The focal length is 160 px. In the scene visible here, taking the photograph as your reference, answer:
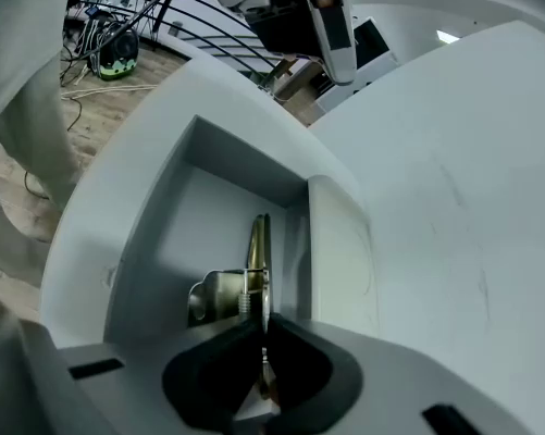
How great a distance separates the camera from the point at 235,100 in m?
0.252

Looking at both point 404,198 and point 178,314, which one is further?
point 404,198

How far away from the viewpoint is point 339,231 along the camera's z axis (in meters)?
0.168

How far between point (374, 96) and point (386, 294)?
884mm

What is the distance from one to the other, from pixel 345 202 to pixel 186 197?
0.589 ft

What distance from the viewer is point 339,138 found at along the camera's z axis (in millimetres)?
748

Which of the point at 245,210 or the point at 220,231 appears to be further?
the point at 245,210

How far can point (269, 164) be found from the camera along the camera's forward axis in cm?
15.5

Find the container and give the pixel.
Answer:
(202, 218)

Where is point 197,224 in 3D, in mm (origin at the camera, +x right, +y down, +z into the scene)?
(-64, 5, 132)

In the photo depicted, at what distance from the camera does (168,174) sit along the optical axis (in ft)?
0.337

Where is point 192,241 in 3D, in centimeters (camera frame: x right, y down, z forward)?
(-6.5, 1.9, 12.4)

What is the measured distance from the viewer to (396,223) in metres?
0.437

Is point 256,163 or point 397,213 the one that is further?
point 397,213

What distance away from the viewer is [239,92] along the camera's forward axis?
27.0cm

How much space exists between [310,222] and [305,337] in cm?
9.7

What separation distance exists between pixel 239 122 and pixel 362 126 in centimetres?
68.2

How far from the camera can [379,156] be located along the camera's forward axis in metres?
0.557
